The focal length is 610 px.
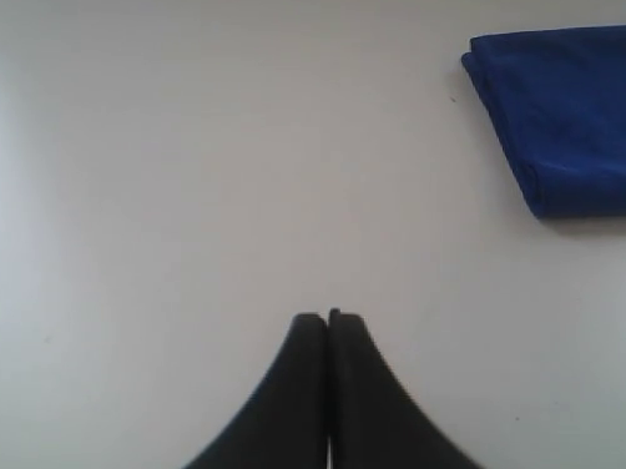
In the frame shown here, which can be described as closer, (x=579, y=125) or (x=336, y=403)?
(x=336, y=403)

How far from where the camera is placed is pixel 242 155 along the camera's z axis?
36.4 cm

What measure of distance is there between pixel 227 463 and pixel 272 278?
22.4 centimetres

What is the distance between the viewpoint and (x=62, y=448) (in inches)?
9.39

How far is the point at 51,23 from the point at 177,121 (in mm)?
180

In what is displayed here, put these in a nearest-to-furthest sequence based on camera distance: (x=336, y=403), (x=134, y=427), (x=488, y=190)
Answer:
(x=336, y=403), (x=134, y=427), (x=488, y=190)

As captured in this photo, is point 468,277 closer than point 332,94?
Yes

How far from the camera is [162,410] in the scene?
249 mm

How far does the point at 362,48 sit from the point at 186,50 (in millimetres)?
131

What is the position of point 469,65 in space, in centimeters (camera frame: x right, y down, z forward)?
(10.7, -11.6, 41.4)

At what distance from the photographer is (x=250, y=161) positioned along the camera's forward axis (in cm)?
36.0

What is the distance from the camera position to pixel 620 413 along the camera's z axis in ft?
0.798

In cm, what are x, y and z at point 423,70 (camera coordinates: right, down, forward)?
(7.8, -11.5, 42.5)

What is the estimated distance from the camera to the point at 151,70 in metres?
0.433

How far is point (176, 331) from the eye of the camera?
0.903 feet

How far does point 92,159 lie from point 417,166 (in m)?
0.191

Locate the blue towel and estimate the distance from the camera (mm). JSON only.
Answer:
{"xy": [607, 117], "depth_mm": 359}

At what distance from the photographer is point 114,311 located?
284 mm
